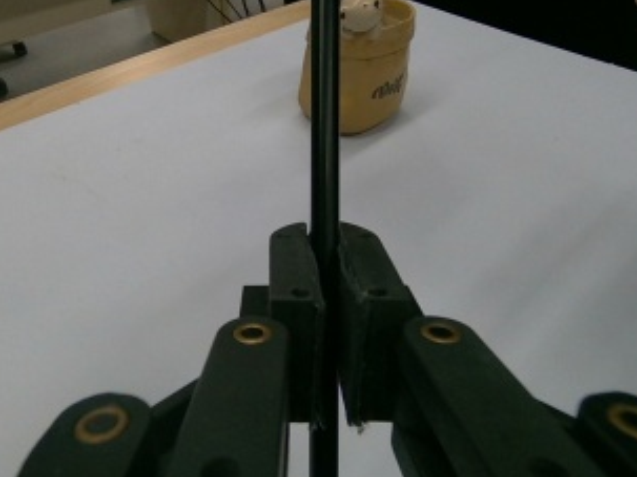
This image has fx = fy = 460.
Seen from the camera, which is farther off, pixel (438, 55) or pixel (526, 360)? Tell me briefly.
=> I'd go with pixel (438, 55).
From the camera, how far is pixel (362, 209)? Report lengths in inches. Roughly is fine. Tell me briefly.
=> It's about 12 in away.
dist pixel (526, 360) to pixel (375, 404)? Report lengths in inches. Roughly is fine. Tell me briefly.
=> Just about 7 in.
Please estimate how far pixel (619, 190) lies from pixel (438, 55). Report lengths in inches. Roughly is fine. Tell me briefly.
=> About 8 in apart.
the camera and pixel (19, 383) more than 20 in apart?
=> Nope.
Distance between pixel (272, 341) and pixel (19, 383) please
Report lengths in inches. Roughly is fine. Tell me briefly.
=> About 8 in, straight-line.
does pixel (619, 190) sit further than 7 in away from the lens
=> Yep.
Give the depth of pixel (272, 341) relative to the camera. Report lengths in inches. Roughly is fine. Tell me briefly.
=> Estimated at 3 in.
